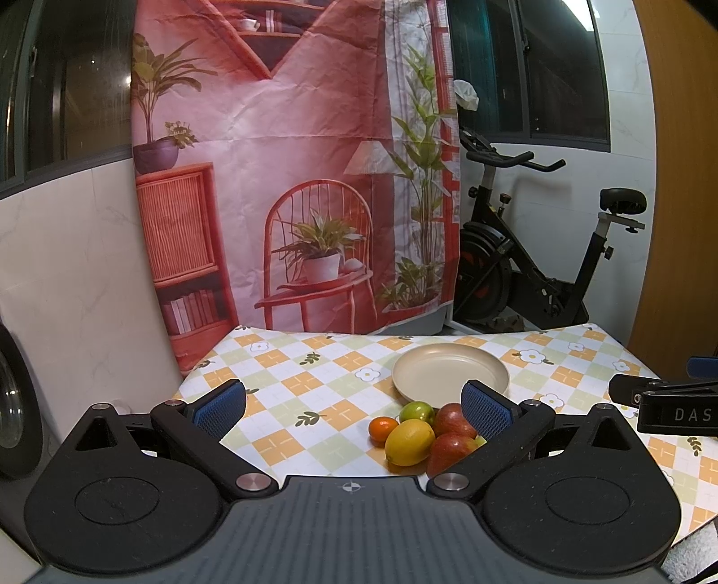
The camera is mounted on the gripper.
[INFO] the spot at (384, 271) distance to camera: 127 cm
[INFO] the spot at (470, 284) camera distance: 156 cm
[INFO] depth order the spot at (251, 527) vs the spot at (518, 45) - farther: the spot at (518, 45)
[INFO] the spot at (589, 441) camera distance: 7 cm
